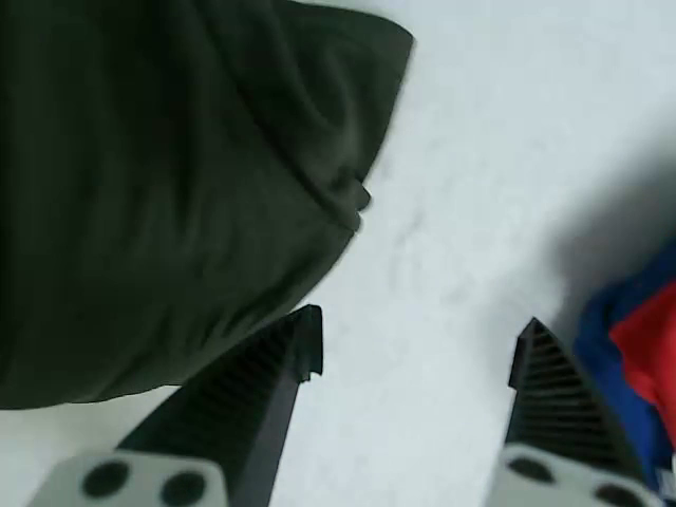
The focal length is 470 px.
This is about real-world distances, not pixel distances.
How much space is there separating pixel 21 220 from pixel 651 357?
0.253 meters

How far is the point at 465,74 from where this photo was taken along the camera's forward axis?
0.677 ft

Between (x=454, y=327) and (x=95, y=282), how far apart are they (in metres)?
0.163

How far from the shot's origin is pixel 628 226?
0.225 m

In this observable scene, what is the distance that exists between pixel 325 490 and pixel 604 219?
0.187m

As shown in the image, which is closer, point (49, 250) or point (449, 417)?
point (49, 250)

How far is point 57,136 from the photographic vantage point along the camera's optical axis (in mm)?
196

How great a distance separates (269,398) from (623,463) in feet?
0.212

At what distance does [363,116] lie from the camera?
206mm

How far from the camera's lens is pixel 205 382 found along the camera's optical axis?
0.100 m

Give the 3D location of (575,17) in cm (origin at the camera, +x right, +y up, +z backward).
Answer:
(9.7, 10.2, -20.5)

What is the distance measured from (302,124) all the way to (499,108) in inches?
3.40

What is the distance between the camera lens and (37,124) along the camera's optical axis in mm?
193

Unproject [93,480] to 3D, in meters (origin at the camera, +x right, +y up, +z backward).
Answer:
(-0.038, -0.034, -0.072)

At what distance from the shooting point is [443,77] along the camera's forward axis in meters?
0.206

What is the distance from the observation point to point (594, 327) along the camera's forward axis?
21.5cm

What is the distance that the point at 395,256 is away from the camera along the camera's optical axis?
21.8 centimetres

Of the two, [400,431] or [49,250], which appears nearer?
[49,250]

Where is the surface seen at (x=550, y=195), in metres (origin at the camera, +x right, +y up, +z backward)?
(0.093, 0.027, -0.219)

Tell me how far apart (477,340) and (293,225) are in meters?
0.104
